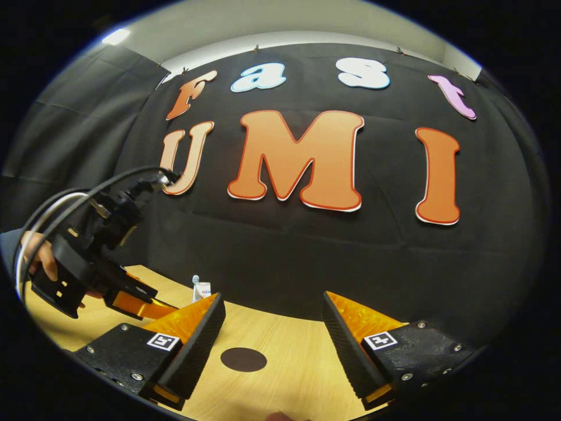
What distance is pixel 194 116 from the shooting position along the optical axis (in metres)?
0.596

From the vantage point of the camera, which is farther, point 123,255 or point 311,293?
point 123,255

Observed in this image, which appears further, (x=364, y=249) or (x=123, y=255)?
(x=123, y=255)

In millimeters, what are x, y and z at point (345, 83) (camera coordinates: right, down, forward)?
(206, -450, 427)

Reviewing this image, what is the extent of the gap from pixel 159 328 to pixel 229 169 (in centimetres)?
49.4

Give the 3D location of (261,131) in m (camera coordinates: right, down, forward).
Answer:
(-0.051, -0.251, 0.482)

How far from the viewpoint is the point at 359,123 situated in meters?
0.405

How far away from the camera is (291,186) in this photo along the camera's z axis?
0.451 metres

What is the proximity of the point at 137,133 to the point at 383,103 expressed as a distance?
1.028 metres

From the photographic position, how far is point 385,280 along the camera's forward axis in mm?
379

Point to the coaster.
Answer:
(243, 359)

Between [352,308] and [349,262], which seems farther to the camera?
[349,262]

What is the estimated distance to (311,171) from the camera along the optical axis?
435mm

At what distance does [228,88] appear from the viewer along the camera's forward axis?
56.3 cm

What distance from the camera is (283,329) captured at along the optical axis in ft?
1.296

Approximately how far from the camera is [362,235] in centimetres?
40.0

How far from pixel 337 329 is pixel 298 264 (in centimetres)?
35.8

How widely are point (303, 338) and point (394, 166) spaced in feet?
1.706
